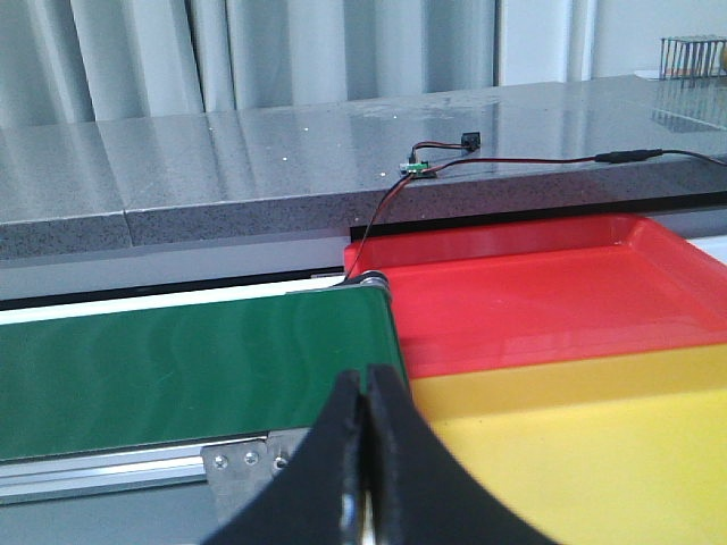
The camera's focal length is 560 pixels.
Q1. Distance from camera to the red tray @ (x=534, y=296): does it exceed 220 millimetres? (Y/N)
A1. Y.

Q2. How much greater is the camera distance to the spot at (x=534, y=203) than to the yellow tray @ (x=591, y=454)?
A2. Relative to the camera, the spot at (x=534, y=203) is deeper than the yellow tray @ (x=591, y=454) by 235 millimetres.

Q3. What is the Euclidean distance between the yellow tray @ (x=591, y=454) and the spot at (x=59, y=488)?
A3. From the yellow tray @ (x=591, y=454) to the spot at (x=59, y=488) it is 299 millimetres.

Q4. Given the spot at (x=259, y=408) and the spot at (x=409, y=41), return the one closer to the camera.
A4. Between the spot at (x=259, y=408) and the spot at (x=409, y=41), the one that comes first in depth is the spot at (x=259, y=408).

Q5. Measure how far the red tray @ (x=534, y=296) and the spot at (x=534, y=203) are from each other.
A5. The segment joining the red tray @ (x=534, y=296) and the spot at (x=534, y=203) has a length of 107 millimetres.

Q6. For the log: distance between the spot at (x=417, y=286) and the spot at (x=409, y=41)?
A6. The vector from the spot at (x=417, y=286) to the spot at (x=409, y=41) has a length of 808 millimetres.

